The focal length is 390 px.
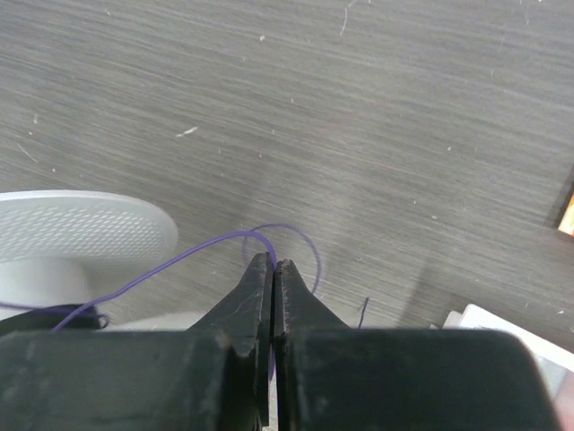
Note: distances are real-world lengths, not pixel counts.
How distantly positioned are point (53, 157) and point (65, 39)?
5.46 inches

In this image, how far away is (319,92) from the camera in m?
0.382

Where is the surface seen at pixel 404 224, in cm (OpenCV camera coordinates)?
(10.7, 0.9, 35.3)

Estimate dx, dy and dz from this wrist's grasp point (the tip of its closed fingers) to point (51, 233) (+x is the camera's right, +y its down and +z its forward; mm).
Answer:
(-104, -12, 27)

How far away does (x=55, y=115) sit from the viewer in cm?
43.1

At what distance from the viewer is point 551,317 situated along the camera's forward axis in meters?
0.323

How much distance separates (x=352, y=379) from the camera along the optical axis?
32mm

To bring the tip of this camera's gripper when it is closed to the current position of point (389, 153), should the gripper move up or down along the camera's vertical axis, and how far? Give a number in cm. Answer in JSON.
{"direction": "up", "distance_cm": 7.8}

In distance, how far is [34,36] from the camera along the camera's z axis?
0.450 metres

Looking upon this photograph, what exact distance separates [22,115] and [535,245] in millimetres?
546

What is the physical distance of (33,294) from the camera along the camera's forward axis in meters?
0.183

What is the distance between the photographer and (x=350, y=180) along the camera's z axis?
366 mm

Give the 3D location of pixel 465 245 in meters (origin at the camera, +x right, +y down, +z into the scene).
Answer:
(0.158, 0.027, 0.342)

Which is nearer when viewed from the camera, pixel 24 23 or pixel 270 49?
pixel 270 49

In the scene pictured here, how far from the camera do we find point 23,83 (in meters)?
0.444

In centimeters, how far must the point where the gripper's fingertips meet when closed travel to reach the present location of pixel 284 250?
22.0

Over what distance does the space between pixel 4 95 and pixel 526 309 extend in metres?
0.588

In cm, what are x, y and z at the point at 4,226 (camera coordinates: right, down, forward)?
(-11.8, 0.5, 15.9)

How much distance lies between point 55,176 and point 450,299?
0.423m

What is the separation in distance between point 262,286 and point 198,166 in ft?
0.996

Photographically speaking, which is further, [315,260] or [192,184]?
[192,184]

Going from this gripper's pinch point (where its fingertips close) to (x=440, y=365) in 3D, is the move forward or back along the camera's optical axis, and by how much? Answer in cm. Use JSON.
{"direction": "back", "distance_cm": 11.6}

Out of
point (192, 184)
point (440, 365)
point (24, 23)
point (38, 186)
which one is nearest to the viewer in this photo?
point (440, 365)

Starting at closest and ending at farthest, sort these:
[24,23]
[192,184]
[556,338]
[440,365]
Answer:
[440,365]
[556,338]
[192,184]
[24,23]

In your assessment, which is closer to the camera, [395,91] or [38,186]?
[395,91]

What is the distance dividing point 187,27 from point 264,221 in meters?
0.228

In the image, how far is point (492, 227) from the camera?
340 mm
